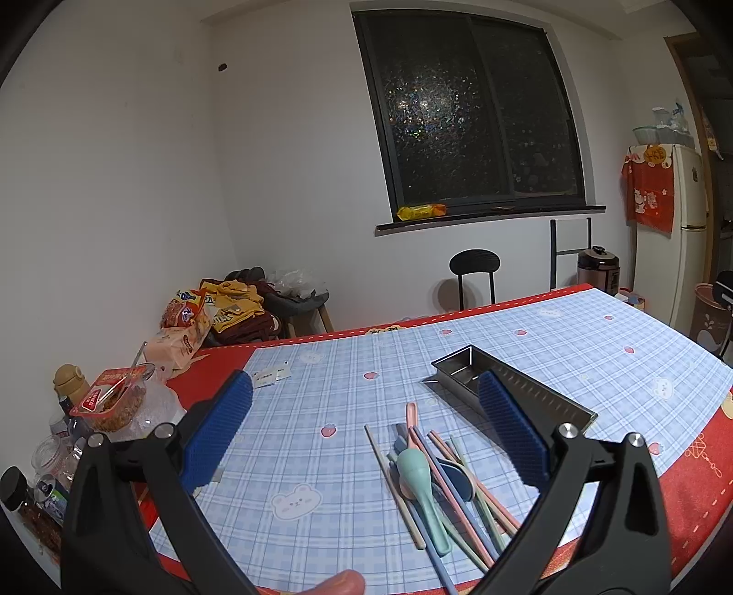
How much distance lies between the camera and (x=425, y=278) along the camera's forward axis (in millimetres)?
1477

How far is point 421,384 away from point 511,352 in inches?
8.05

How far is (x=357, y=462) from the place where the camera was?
1.122 feet

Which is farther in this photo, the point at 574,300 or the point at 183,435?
the point at 574,300

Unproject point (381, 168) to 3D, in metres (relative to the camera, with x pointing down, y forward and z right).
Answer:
(-0.627, 1.318, 0.073)

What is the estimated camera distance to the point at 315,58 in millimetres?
1109

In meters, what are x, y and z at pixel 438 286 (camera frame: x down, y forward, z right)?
(-0.038, 1.490, 0.386)

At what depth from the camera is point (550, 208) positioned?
137.8cm

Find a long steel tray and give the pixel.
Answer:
(535,396)

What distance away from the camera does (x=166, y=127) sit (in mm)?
781

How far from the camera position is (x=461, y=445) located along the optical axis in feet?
1.10

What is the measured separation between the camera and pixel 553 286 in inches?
59.55

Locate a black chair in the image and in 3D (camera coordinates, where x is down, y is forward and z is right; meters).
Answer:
(475, 262), at (-0.150, 1.259, 0.511)

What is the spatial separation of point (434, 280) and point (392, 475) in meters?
1.25

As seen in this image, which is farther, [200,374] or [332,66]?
[332,66]

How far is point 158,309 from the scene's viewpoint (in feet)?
2.43

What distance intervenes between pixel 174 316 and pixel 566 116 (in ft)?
7.99

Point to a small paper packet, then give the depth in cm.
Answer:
[270, 376], 57.7 cm

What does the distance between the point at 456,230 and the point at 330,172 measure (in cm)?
71.6

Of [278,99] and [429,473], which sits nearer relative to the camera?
[429,473]
